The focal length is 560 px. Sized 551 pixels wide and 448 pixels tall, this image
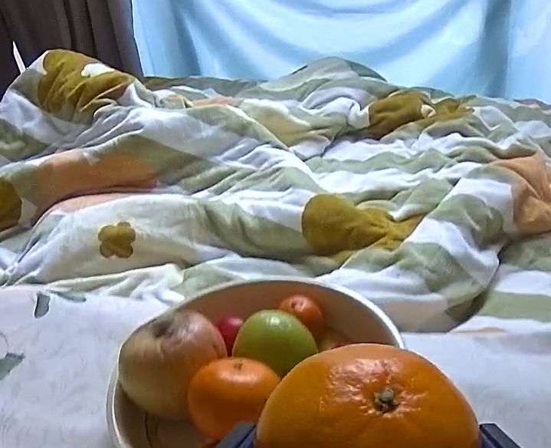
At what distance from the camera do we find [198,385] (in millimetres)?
309

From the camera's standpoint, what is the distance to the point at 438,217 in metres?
0.74

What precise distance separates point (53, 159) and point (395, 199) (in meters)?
0.63

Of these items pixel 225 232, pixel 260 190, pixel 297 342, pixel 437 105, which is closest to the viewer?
pixel 297 342

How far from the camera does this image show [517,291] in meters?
0.70

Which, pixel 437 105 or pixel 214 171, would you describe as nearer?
pixel 214 171

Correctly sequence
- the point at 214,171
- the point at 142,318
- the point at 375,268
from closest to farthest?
1. the point at 142,318
2. the point at 375,268
3. the point at 214,171

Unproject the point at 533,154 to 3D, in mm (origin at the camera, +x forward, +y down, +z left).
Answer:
(914, -130, -440)

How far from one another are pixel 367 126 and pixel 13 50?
1.20m

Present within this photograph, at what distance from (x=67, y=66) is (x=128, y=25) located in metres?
0.39

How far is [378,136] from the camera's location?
112.6 cm

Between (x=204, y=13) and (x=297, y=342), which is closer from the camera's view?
(x=297, y=342)

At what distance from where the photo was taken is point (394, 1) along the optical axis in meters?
1.40

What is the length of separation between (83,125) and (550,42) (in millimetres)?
1142

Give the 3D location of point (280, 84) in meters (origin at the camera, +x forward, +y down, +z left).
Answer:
(1.319, -0.329, -0.007)

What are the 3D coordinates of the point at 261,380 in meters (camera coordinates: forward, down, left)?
(0.302, 0.084, 0.008)

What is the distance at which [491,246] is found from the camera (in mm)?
745

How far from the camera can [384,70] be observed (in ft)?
4.93

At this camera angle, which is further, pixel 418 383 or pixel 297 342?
pixel 297 342

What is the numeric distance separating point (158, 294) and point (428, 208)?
1.379 ft

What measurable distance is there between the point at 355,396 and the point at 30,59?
180.6 centimetres

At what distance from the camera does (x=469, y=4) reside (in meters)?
1.34

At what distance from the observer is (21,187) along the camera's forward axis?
1022 millimetres
